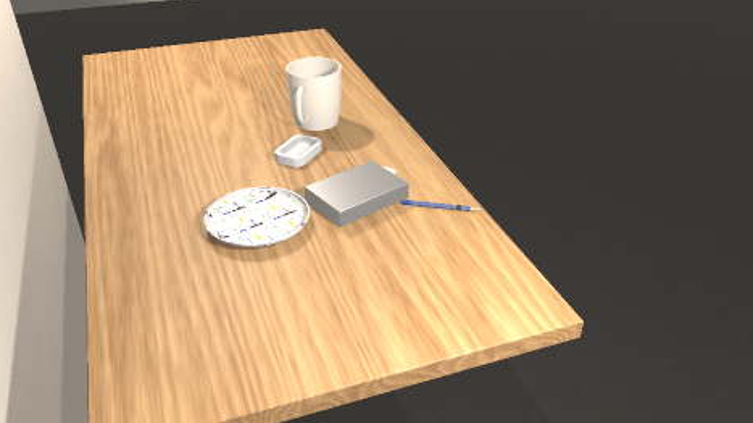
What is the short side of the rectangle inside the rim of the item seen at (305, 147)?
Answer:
1.6 in.
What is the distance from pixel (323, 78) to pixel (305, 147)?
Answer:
4.9 in.
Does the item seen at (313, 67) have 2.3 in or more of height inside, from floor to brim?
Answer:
Yep.
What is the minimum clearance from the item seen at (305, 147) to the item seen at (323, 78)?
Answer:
0.9 in.
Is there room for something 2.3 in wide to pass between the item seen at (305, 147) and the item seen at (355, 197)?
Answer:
Yep.
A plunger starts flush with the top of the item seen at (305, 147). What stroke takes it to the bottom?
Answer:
0.3 in.
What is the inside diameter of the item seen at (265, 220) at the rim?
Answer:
5.8 in.
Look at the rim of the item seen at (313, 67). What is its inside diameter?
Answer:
3.7 in.
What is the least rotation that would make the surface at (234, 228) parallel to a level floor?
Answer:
0°.
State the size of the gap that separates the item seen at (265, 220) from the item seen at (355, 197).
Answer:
0.4 in.
